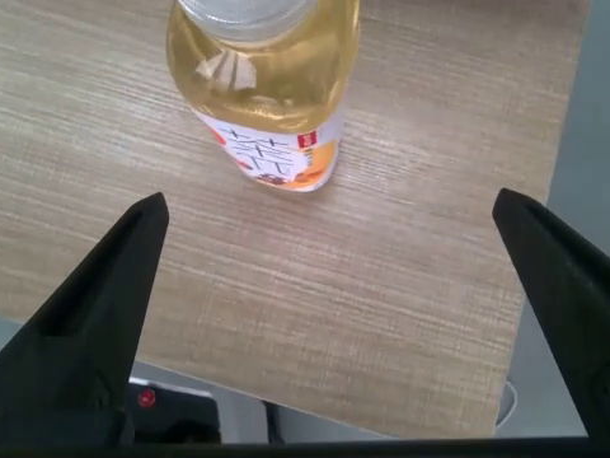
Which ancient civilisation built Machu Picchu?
The Inca

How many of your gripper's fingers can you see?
I can see two gripper fingers.

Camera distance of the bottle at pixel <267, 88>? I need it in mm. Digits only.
133

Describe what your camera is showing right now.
A clear container of yellowish liquid with a colourful label stands on a wood-grain surface, with dark gripper fingers on either side of the view.

